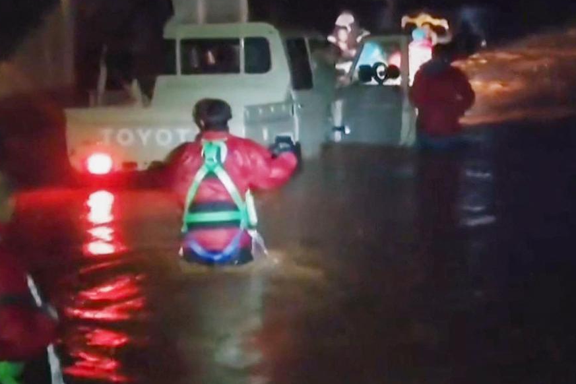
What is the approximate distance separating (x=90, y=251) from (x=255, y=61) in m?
3.58

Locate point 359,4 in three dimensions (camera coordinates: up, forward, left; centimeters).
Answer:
(496, 4109, -189)

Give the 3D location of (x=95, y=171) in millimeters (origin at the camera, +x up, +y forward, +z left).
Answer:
(192, 14357, 1779)

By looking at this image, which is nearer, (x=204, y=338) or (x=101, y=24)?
(x=204, y=338)

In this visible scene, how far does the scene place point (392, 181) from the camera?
1620 centimetres

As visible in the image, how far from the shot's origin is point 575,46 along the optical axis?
4386 centimetres

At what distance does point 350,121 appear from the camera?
59.1 feet

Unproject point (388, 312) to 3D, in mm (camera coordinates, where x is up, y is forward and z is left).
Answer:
(-771, 9902, -646)

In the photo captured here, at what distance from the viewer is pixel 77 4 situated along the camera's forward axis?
22449mm

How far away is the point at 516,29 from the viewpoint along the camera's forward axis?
52.7 metres

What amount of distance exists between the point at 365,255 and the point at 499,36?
38.3 metres

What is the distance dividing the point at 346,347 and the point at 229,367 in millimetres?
784

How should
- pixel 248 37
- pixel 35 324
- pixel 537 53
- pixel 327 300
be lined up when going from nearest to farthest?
pixel 35 324 → pixel 327 300 → pixel 248 37 → pixel 537 53

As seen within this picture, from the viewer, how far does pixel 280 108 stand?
1454 cm

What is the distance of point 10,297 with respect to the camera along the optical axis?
5.41 metres

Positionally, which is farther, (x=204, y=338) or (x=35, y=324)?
(x=204, y=338)

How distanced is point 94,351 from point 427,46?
57.0 ft

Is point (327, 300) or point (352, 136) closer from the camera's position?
point (327, 300)

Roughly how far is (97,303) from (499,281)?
2.79 meters

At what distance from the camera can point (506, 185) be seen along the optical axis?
15.6 meters

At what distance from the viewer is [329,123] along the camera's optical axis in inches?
694

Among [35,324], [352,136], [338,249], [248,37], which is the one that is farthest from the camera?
[352,136]

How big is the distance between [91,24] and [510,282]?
10.9 metres
